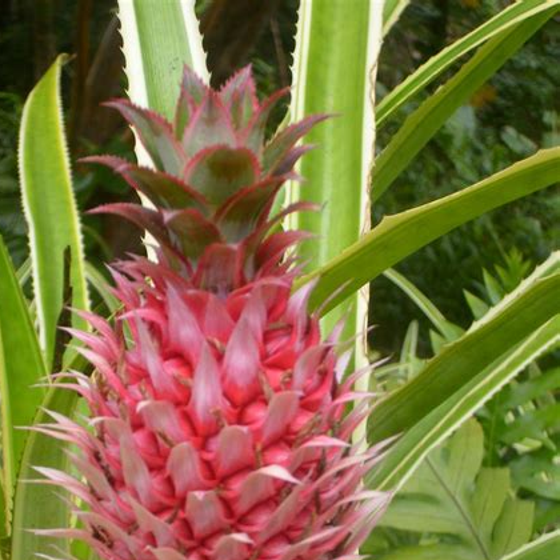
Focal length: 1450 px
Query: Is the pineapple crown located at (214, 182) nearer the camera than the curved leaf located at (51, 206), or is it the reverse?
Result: the pineapple crown
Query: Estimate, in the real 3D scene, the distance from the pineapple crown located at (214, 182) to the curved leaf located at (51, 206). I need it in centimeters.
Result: 28.8 centimeters
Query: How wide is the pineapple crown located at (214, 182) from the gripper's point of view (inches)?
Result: 3.0 inches
